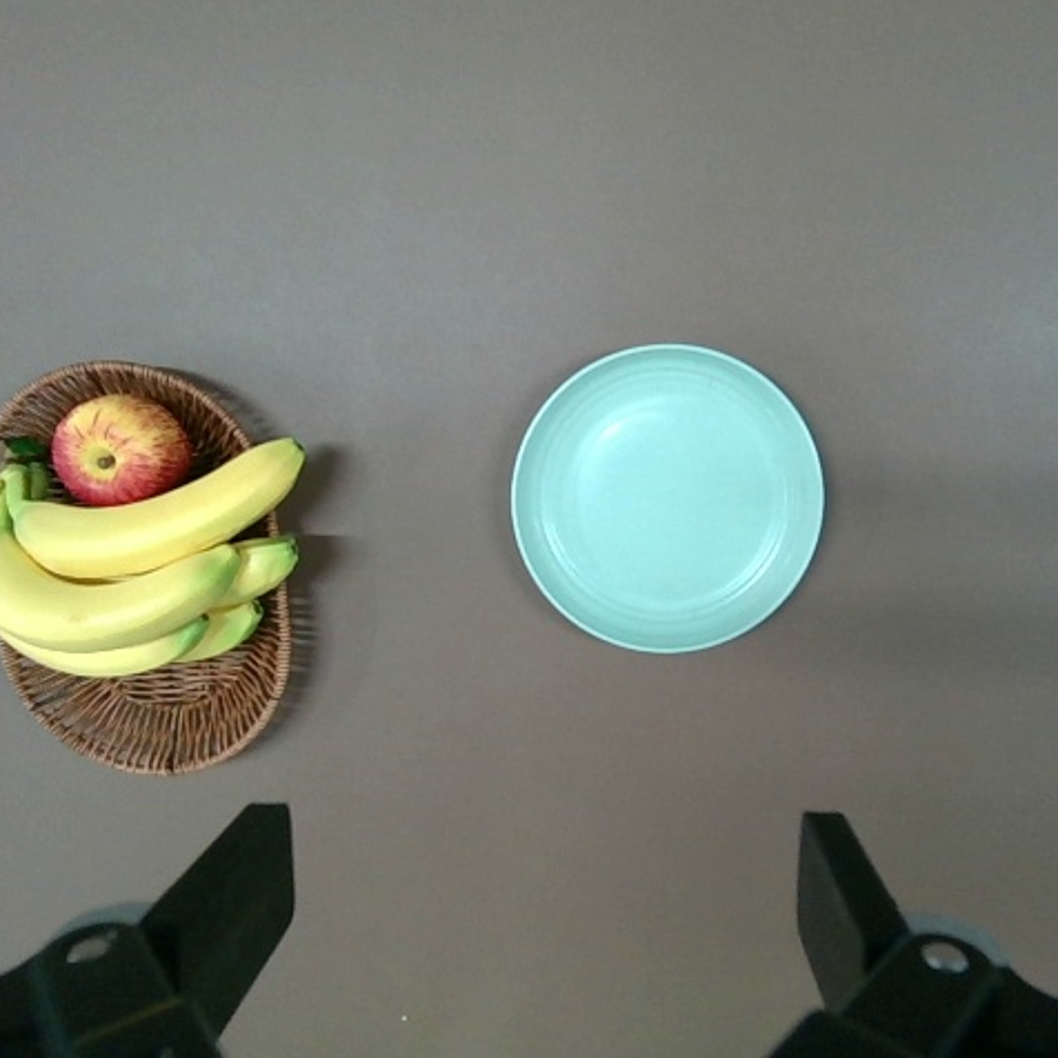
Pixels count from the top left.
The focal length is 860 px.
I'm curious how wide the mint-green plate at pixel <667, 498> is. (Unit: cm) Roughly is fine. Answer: 20 centimeters
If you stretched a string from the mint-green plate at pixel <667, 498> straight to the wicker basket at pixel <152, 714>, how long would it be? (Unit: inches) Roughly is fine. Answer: 15 inches
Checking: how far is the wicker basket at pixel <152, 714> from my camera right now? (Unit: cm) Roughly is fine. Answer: 60 centimeters
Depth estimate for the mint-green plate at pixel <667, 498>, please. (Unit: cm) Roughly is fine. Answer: 57 centimeters
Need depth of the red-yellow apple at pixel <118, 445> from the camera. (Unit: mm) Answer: 516 millimeters
